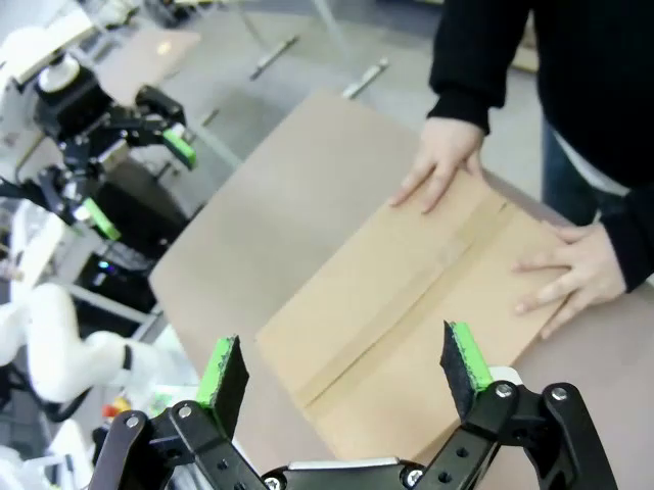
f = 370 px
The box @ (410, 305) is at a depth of 41 centimeters.
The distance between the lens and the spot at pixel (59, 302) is 58 centimeters.
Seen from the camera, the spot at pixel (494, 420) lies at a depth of 8 centimeters.
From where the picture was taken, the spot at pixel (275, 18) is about 285 centimeters away.
